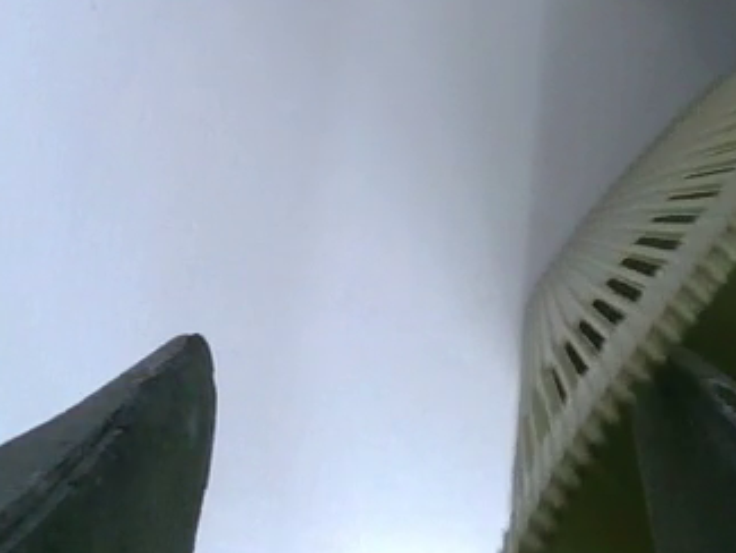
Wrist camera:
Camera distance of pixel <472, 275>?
about 16.2in
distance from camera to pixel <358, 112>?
about 16.2in
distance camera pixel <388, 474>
about 16.7in
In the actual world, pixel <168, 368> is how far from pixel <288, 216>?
about 11.5in
